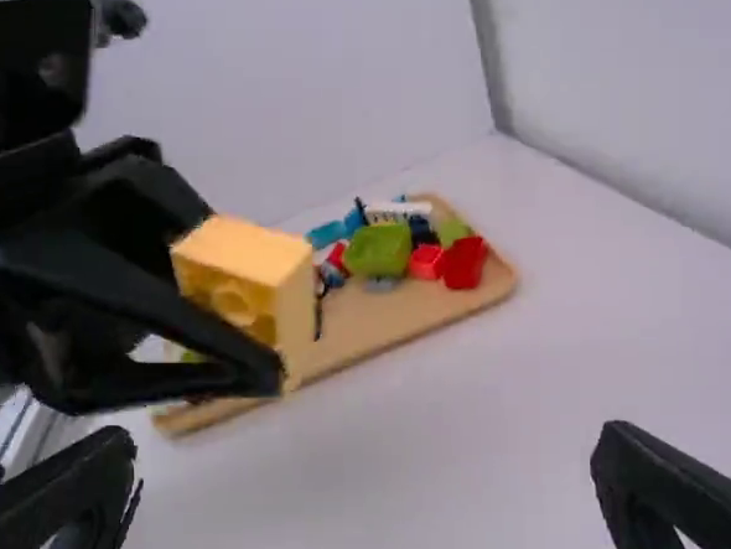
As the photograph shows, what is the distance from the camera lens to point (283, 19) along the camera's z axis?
2.176ft

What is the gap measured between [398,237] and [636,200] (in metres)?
0.285

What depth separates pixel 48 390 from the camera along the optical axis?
0.148 metres

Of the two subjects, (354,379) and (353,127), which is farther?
(353,127)

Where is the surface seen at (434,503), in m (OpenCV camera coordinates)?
(0.046, 0.152, 0.322)

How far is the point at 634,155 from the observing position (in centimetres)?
53.8

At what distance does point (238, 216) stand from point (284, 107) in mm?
188

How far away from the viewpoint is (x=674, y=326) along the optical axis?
0.376 m

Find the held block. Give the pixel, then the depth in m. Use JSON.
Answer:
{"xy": [248, 274], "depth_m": 0.119}

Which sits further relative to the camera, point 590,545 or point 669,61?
point 669,61

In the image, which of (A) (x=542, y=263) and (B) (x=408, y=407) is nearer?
(B) (x=408, y=407)

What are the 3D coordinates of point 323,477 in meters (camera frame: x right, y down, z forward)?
(-0.031, 0.153, 0.366)

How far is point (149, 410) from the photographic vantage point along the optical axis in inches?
19.53

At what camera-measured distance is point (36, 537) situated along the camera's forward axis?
0.068m

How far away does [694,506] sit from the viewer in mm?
67

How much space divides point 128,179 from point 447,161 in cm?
66.8

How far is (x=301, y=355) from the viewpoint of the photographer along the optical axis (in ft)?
0.475

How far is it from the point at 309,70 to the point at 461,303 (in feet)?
1.422
